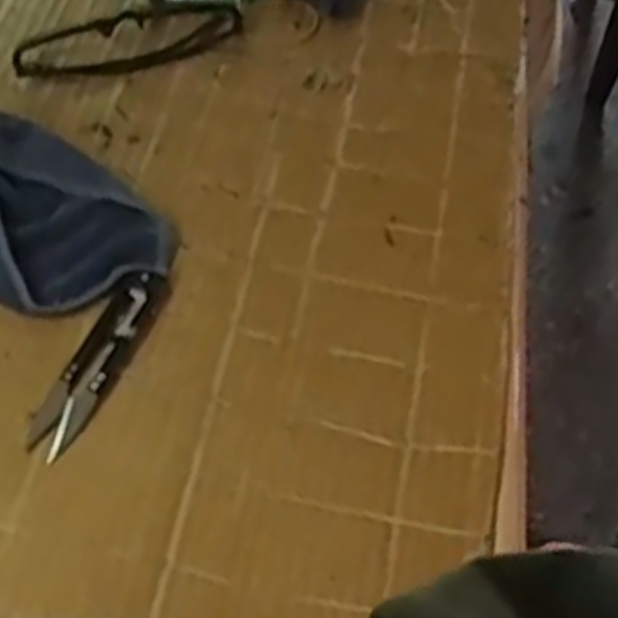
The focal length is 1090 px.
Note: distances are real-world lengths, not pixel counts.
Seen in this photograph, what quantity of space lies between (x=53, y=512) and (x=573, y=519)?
3.544ft

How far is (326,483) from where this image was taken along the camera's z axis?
49.2 centimetres

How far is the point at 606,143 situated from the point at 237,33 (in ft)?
3.893

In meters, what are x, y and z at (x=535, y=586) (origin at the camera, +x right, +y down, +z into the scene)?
(0.063, 0.077, 0.307)

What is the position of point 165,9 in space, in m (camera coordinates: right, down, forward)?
(-0.087, -0.182, 0.658)

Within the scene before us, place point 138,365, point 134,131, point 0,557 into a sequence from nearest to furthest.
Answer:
1. point 0,557
2. point 138,365
3. point 134,131

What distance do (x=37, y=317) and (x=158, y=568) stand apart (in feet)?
0.470

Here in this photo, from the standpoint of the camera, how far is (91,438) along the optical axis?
50.5 cm

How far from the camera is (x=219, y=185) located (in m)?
0.590

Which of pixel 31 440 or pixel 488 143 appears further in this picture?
pixel 488 143

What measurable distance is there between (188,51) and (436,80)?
0.149 m

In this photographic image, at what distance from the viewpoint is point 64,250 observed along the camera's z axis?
557 millimetres

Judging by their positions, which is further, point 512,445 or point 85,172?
point 85,172

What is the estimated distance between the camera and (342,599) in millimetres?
464

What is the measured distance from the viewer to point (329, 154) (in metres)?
0.604

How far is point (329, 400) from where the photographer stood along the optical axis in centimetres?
51.4

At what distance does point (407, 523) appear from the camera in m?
0.483

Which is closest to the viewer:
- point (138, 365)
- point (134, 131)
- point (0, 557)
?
point (0, 557)

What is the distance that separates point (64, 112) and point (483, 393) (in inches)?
11.13

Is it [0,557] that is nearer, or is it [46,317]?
[0,557]

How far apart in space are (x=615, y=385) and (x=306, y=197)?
93.0 cm

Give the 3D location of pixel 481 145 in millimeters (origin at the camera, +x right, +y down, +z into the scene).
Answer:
(97, -92, 610)

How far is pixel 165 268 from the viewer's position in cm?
55.1
